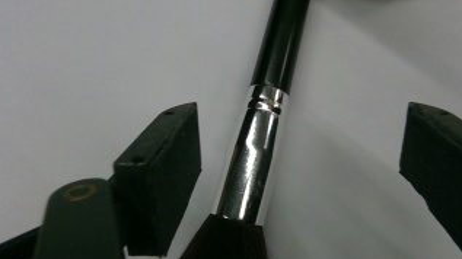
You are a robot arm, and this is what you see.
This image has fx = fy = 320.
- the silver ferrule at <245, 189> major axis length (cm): 5.0
